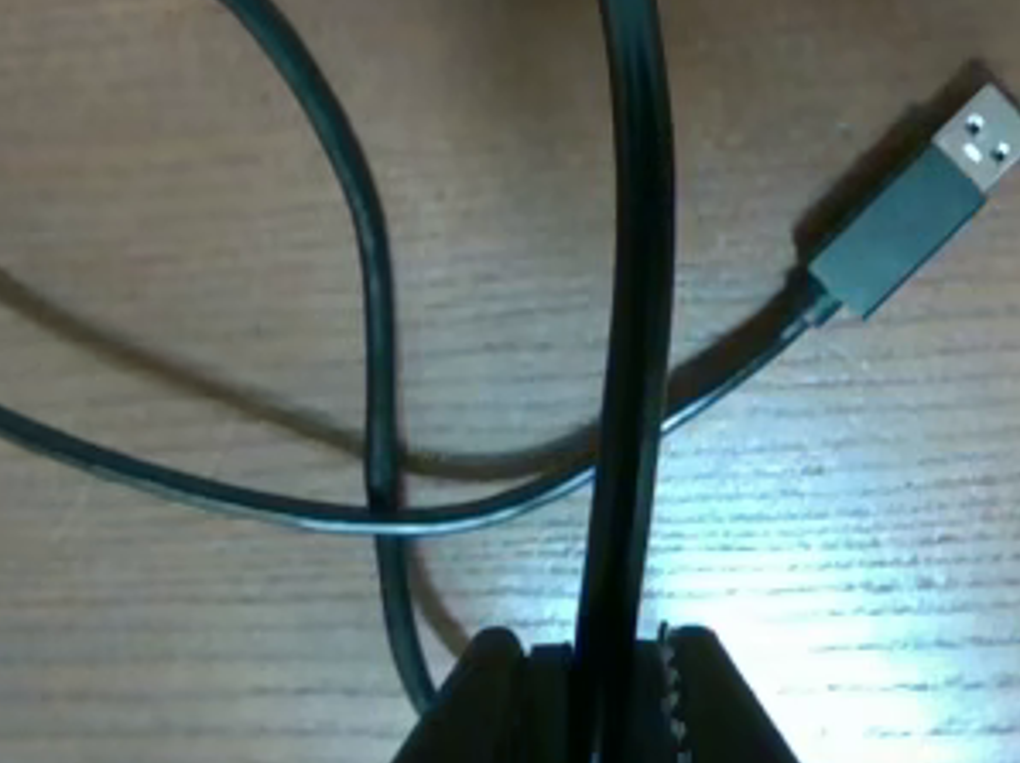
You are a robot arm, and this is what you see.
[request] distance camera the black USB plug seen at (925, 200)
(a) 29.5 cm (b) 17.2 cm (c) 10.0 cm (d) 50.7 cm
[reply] b
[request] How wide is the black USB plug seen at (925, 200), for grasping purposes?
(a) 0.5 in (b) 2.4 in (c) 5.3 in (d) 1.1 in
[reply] a
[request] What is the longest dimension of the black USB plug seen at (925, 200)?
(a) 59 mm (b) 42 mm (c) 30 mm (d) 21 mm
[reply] b
